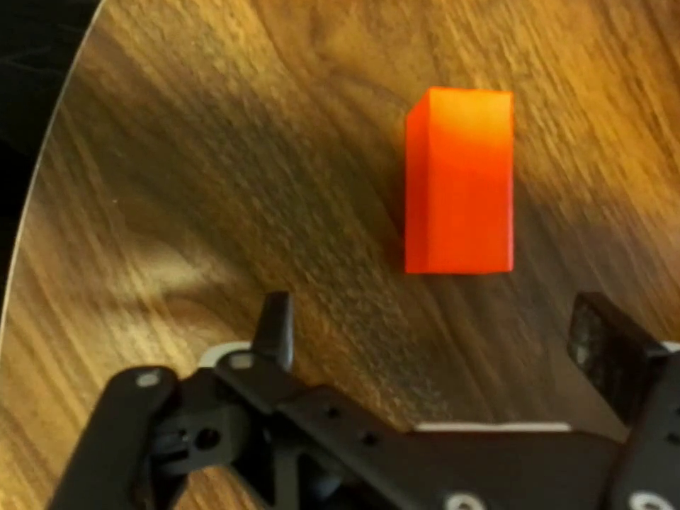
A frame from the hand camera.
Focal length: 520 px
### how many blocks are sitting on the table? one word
One

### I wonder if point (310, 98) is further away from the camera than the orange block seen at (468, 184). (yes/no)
yes

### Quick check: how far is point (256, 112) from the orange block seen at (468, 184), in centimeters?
8.1

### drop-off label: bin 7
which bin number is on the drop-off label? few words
Bin 7

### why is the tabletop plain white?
It isn't white, the tabletop is brown with a wood grain pattern.

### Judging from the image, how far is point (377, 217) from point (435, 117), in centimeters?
4.4

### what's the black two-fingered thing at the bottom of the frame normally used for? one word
Gripping

